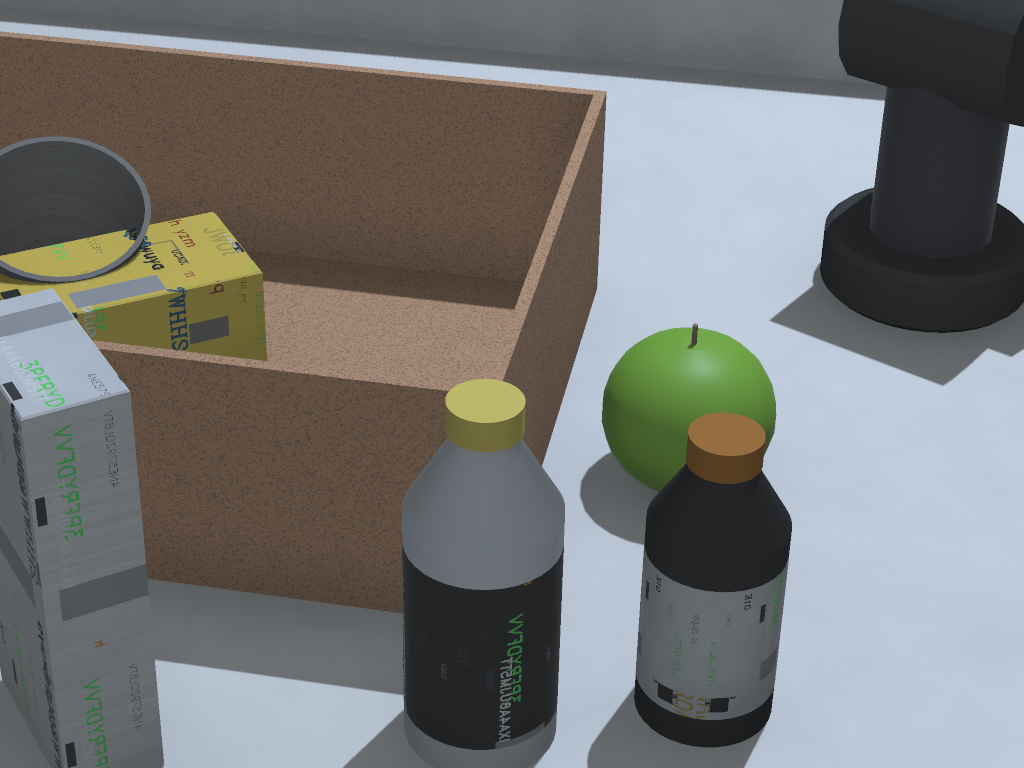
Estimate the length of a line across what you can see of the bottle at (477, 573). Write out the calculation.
True span: about 6.2 cm
Endpoints: (402, 573), (562, 573)
Span in pixels = 562 - 402 = 160 px
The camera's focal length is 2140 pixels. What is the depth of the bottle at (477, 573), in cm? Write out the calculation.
Distance from the camera = focal length * true span / span in pixels = 2140 * 6.2 / 160 = 82.9 cm
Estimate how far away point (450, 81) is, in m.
1.130
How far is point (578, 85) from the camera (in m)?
1.411
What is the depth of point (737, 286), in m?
1.194
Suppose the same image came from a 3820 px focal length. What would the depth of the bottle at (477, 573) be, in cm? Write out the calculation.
Distance from the camera = focal length * true span / span in pixels = 3820 * 6.2 / 160 = 148.0 cm
